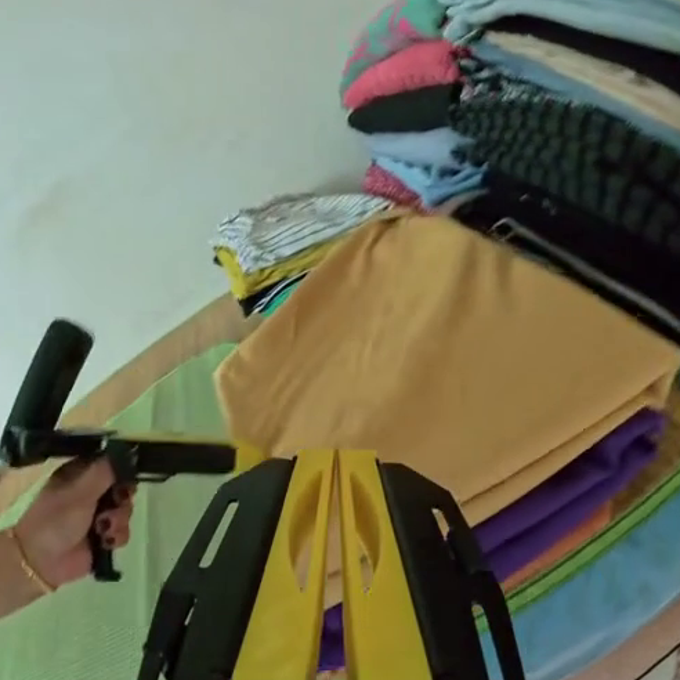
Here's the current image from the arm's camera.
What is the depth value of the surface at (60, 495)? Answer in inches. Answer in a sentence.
The camera sees the surface at (60, 495) at a depth of 8.2 inches.

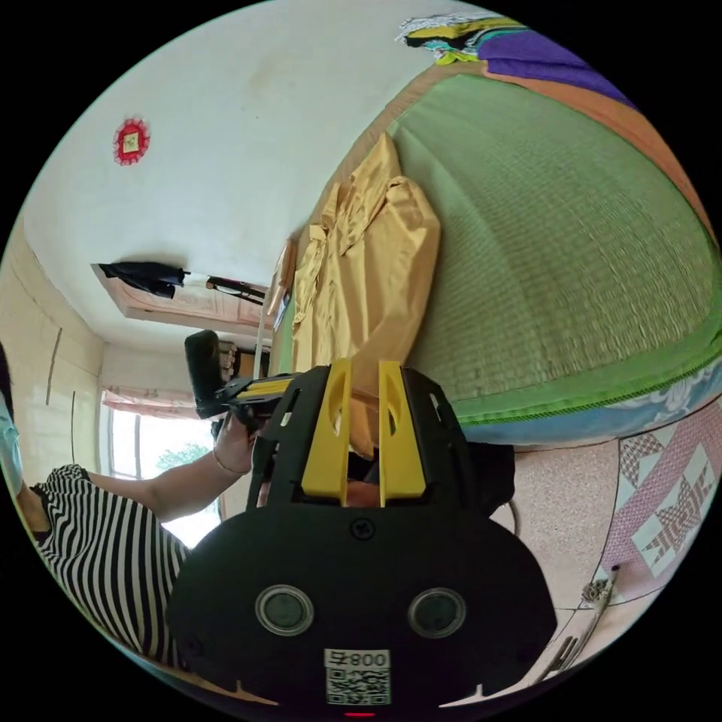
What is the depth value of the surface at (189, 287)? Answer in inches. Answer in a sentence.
The camera sees the surface at (189, 287) at a depth of 59.8 inches.

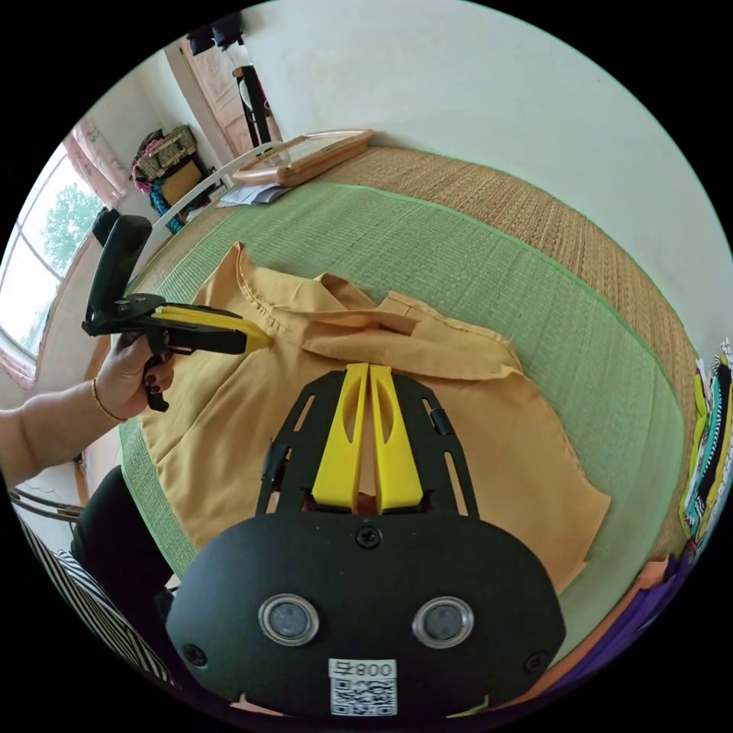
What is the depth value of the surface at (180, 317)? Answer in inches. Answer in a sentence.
The camera sees the surface at (180, 317) at a depth of 6.6 inches.

